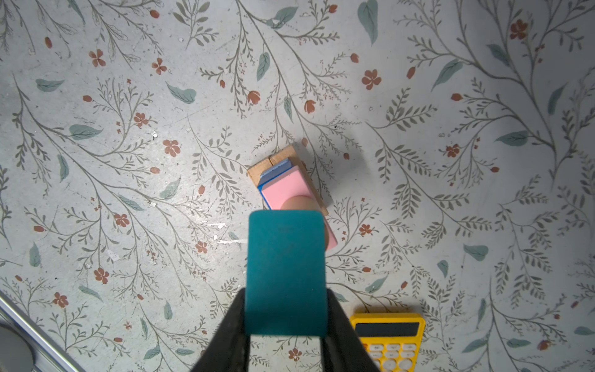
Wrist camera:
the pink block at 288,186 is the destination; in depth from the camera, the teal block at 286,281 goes farther
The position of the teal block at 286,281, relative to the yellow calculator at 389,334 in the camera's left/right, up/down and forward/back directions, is 12.0 centimetres to the left, 13.2 centimetres up and 16.5 centimetres back.
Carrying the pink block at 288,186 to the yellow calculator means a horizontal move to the right in the frame.
